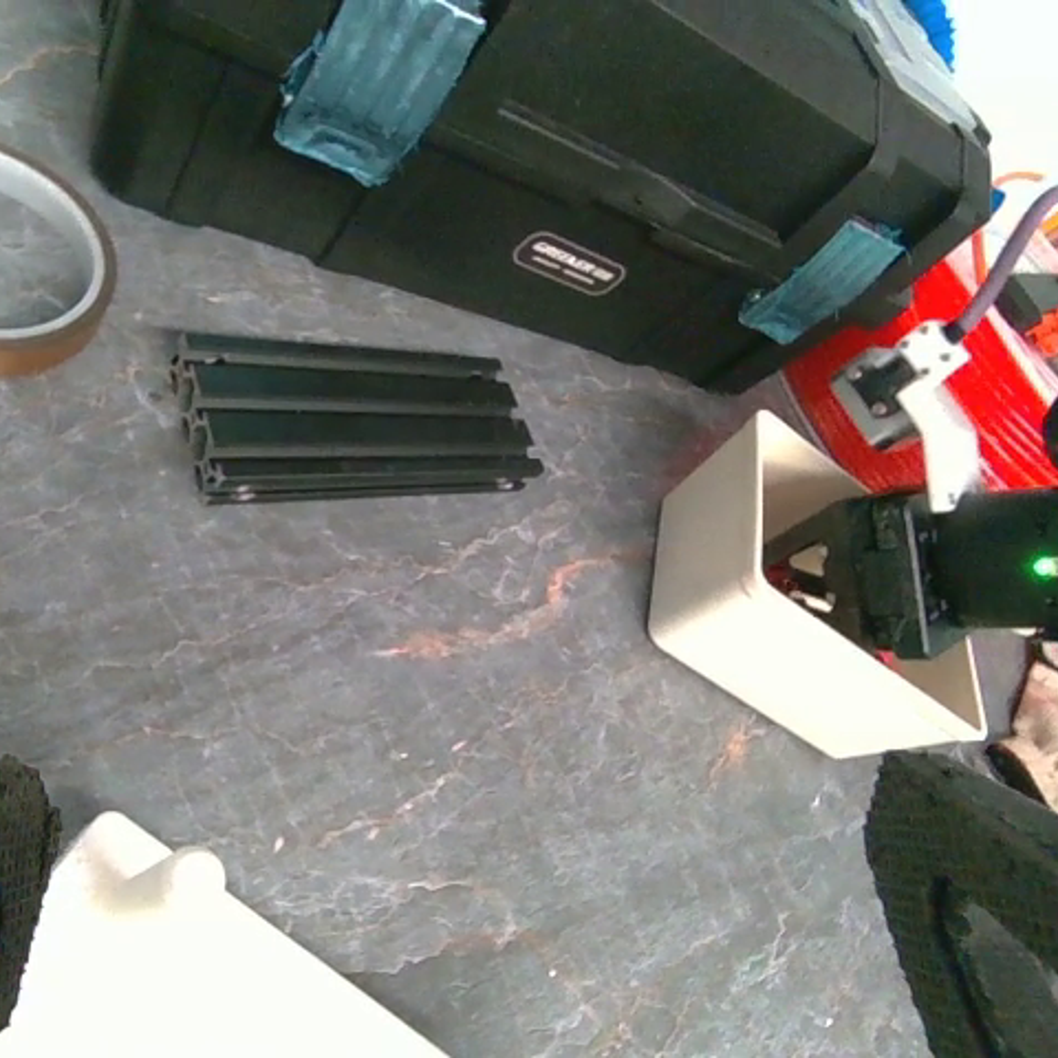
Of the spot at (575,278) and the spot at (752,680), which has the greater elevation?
The spot at (575,278).

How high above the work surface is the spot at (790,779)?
About 0 mm.

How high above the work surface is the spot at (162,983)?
About 15 mm.

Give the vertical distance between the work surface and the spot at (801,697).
About 31 mm.

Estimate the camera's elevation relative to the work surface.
About 259 mm.

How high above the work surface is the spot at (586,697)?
About 0 mm.

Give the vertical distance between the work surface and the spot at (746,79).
About 162 mm.

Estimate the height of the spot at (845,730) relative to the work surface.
About 30 mm.

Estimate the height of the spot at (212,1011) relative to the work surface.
About 15 mm.

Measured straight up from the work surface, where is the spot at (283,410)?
About 17 mm.

